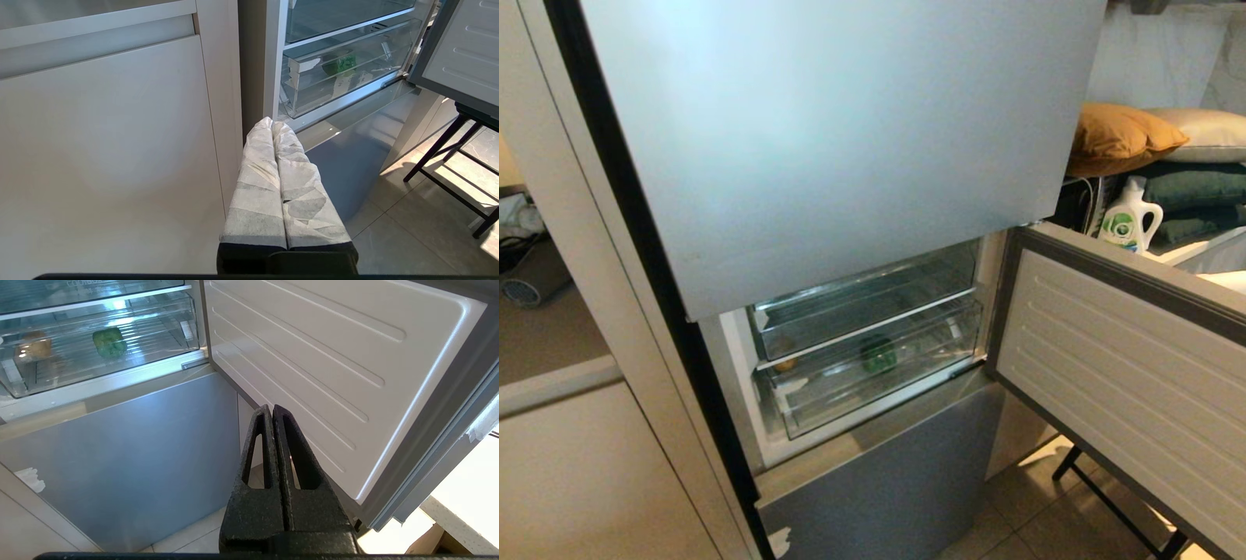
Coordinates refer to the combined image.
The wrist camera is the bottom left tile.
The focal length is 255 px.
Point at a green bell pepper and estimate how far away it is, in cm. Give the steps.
Pixel: (109, 342)
Edge pixels: (96, 349), (122, 338)
Span in pixels = √((122 − 96)² + (349 − 338)²) = 28 px
Physical span ≈ 6.6 cm
Depth = focal length × physical span ÷ span in pixels = 255 × 6.6 ÷ 28 = 60.1 cm
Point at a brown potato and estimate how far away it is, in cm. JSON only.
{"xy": [36, 347], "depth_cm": 55.9}
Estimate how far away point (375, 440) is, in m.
0.32
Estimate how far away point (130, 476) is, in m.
0.82
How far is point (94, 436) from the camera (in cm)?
67.2
